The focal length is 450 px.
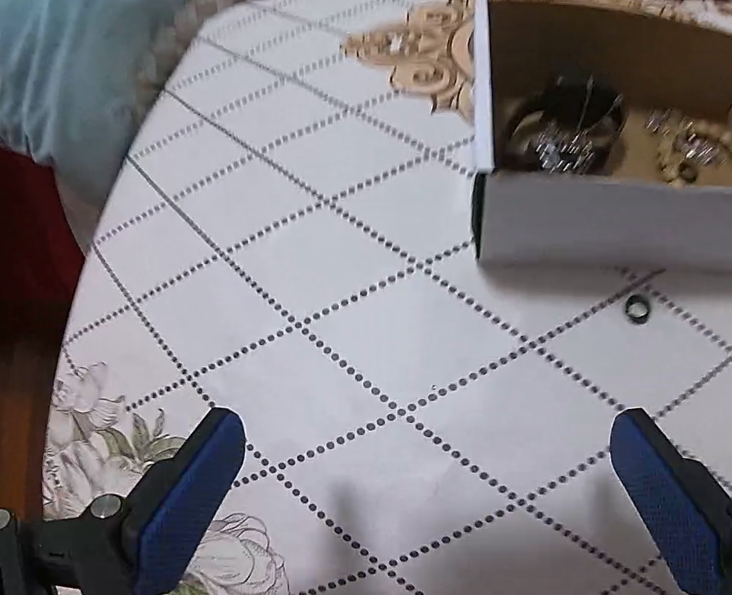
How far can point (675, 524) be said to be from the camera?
0.215 ft

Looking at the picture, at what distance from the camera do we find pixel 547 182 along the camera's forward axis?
0.141m

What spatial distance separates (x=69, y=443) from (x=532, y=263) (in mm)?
279

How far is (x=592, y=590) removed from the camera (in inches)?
5.60

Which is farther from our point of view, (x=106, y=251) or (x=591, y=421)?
(x=106, y=251)

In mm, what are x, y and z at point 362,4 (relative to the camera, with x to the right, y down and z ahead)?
(-10, -241, 313)

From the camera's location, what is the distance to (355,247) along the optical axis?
0.224 m

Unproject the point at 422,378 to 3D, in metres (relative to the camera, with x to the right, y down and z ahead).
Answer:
(0.024, 0.036, 0.194)

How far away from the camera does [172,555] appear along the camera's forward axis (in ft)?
0.240

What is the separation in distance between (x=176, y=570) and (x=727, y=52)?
328 mm

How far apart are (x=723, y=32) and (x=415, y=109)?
0.196 m

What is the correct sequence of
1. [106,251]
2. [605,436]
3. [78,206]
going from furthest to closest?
[78,206] > [106,251] > [605,436]

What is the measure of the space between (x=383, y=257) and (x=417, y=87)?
123 mm

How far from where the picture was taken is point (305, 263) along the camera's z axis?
8.92 inches

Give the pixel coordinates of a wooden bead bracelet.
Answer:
(705, 157)

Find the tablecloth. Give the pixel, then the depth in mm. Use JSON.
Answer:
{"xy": [291, 296], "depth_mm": 221}

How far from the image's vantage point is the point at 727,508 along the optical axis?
5.5cm

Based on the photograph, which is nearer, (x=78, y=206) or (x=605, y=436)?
(x=605, y=436)

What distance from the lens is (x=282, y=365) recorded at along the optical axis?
0.208 m
